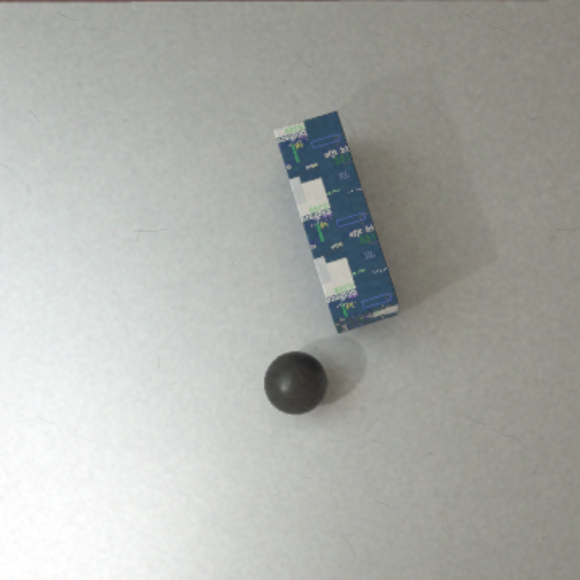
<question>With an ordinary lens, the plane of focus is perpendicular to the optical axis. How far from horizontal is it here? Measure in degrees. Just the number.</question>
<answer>10</answer>
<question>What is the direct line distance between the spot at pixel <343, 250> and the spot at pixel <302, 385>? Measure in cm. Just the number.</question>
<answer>8.7</answer>
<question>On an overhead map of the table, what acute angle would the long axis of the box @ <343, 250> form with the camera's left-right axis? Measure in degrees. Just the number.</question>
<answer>73</answer>
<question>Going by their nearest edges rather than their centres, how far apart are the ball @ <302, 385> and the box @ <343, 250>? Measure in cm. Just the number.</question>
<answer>2.2</answer>
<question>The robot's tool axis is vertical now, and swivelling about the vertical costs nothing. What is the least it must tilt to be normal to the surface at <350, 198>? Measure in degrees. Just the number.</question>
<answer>0</answer>
